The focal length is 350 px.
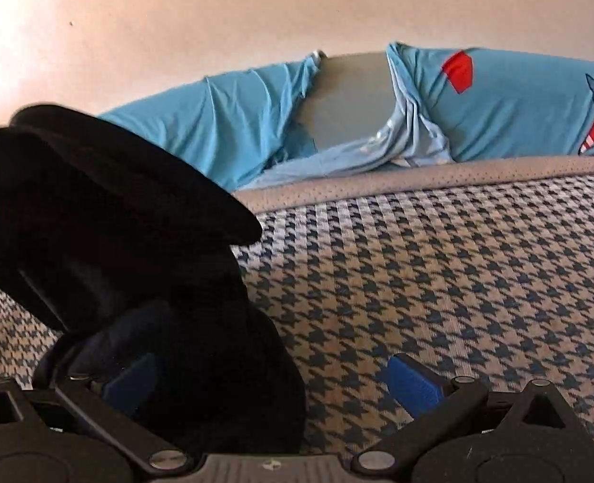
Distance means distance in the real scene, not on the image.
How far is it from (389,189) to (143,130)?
33.3 cm

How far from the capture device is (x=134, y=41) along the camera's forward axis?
0.440 m

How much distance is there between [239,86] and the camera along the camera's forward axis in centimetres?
42.7

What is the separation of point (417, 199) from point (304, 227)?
13.9 cm

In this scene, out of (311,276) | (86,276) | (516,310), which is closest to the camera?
(86,276)

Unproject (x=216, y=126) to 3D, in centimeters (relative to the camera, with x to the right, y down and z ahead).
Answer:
(-10.1, -14.9, 43.2)

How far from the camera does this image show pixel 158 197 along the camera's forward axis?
20.7 cm

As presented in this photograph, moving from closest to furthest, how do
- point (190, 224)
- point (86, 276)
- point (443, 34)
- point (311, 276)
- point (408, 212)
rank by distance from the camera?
point (86, 276), point (190, 224), point (311, 276), point (408, 212), point (443, 34)

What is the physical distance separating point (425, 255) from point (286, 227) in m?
0.158

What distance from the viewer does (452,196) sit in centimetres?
39.7

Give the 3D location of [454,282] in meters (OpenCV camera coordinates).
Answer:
(0.142, 0.034, 0.296)

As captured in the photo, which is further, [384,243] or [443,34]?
[443,34]

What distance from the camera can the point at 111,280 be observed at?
0.627ft

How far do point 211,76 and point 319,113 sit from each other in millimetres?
157

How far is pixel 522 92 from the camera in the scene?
0.401 meters

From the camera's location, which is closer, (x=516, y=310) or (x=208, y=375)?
(x=208, y=375)

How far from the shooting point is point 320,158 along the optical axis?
1.430 ft

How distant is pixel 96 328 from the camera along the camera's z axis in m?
0.197

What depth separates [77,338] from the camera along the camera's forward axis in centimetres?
20.2

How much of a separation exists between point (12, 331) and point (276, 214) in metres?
0.388

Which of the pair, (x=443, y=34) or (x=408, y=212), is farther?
(x=443, y=34)

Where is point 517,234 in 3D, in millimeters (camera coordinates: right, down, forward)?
(235, -12, 325)

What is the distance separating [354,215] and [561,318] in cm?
24.7
